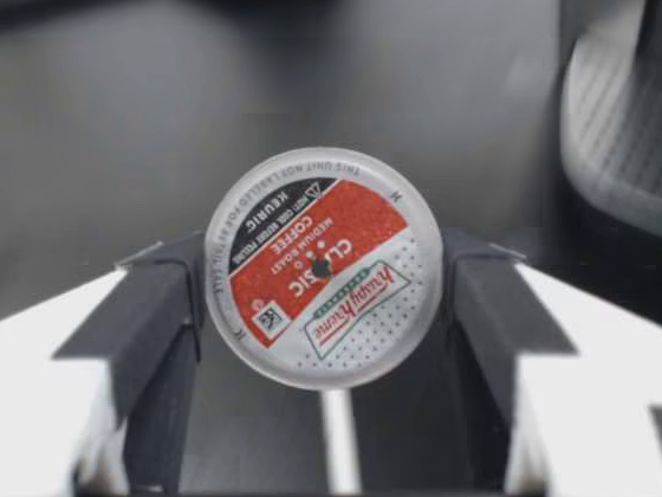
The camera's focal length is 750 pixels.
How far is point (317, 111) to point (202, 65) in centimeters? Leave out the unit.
10.7

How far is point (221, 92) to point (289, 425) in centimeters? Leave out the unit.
26.1

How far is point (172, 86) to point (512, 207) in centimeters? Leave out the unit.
26.3

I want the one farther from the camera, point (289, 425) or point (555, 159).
point (555, 159)

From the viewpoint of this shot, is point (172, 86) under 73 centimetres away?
yes

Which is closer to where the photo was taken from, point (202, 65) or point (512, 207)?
point (512, 207)

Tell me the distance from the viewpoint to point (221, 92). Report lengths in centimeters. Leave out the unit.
53.2

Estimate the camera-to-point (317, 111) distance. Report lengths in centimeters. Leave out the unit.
50.4

